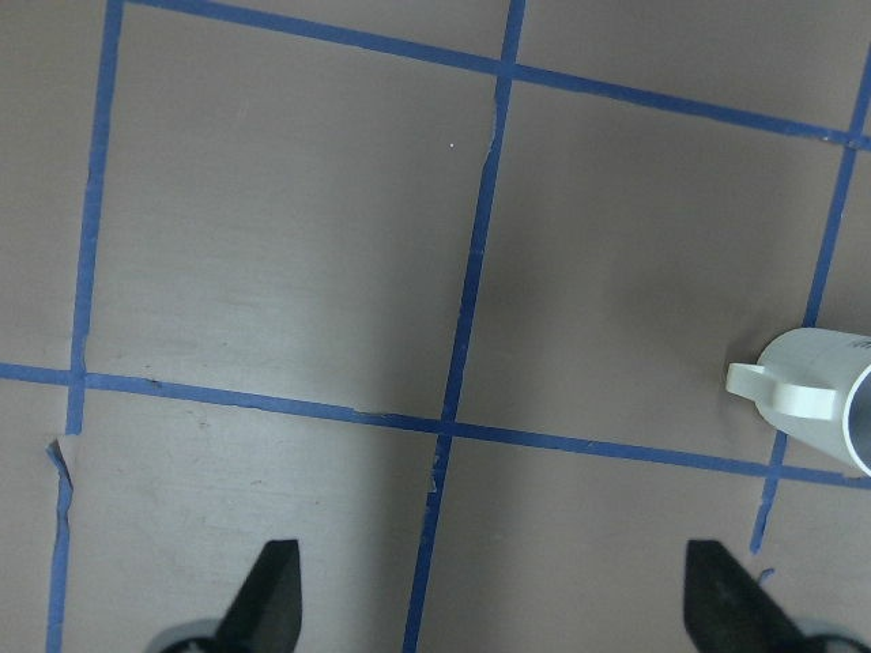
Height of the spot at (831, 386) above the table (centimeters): 8.0
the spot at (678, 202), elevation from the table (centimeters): 0.0
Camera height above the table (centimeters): 40.8
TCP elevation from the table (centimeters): 25.9
